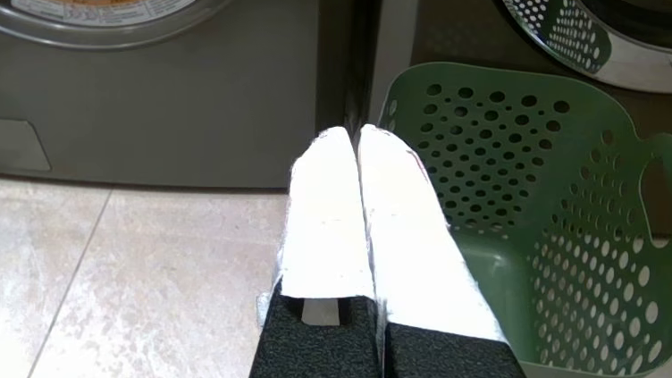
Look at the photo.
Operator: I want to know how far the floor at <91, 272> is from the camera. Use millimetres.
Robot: 827 millimetres
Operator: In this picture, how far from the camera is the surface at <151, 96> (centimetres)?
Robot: 77.9 centimetres
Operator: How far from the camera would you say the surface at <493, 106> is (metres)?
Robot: 0.724 metres
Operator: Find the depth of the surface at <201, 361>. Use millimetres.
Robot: 749 millimetres
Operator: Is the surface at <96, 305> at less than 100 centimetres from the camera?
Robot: Yes
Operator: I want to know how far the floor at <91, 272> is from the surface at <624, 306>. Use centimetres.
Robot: 68.0 centimetres
